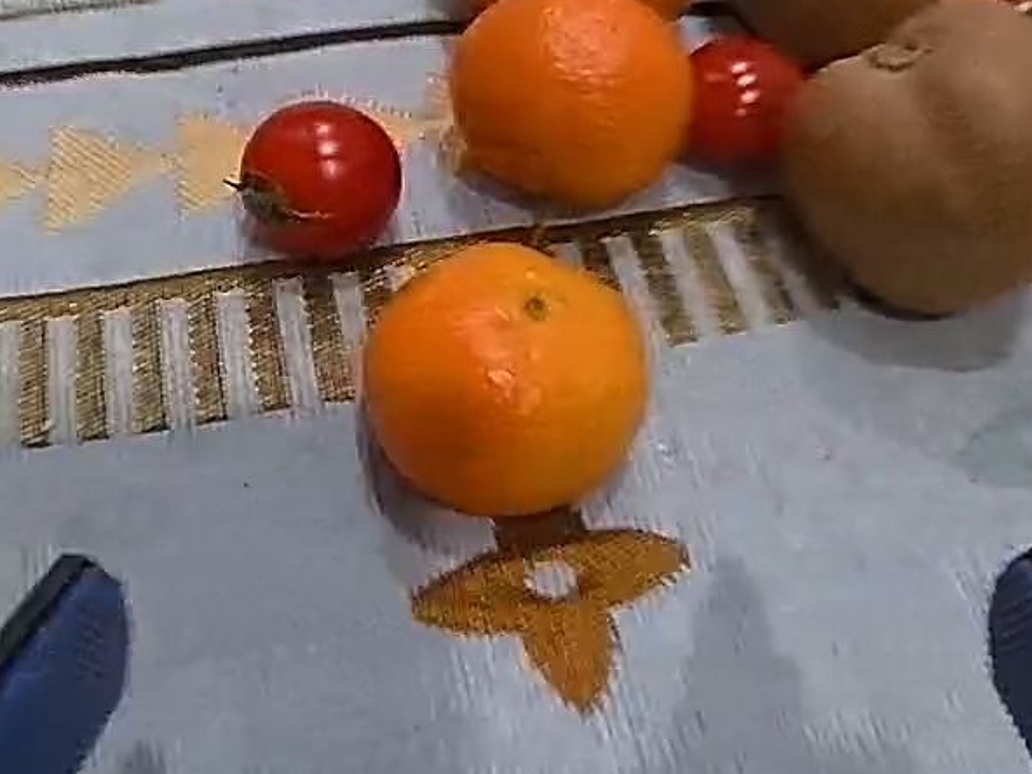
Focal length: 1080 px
Turn the picture a quarter turn counterclockwise: would the brown kiwi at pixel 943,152 be above or below the small red tomato at pixel 323,176?
(A) above
(B) below
Answer:
A
If the centre marker had to be moved to sit on the brown kiwi, should the marker go left or right?
(A) right
(B) left
Answer:
A
If the arm's fingers were set just wide enough for the small red tomato at pixel 323,176, would they be too narrow for the brown kiwi?
(A) no
(B) yes
Answer:
B
Could a hand that only just wraps around the brown kiwi manage to wrap around the small red tomato at pixel 323,176?
(A) no
(B) yes
Answer:
B
